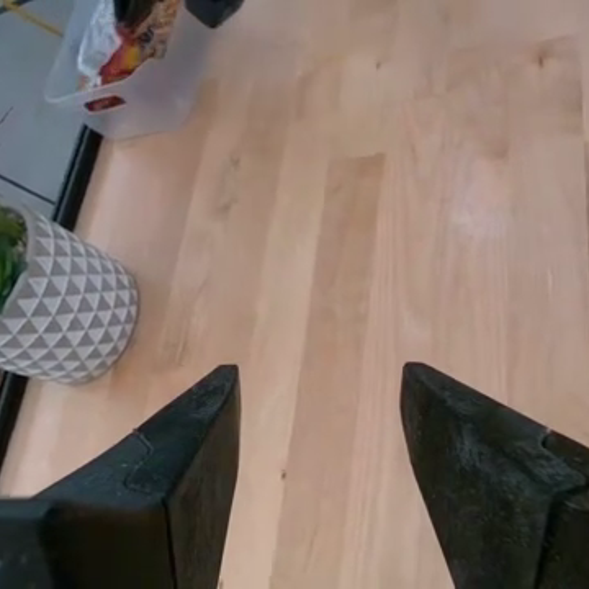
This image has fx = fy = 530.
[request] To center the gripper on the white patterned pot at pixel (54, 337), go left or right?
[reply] The white patterned pot at pixel (54, 337)? left.
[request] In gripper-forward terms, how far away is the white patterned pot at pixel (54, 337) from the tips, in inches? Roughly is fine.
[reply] About 11 in, forward only.
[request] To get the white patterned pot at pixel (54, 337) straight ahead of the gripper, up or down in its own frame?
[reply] Move the gripper down.
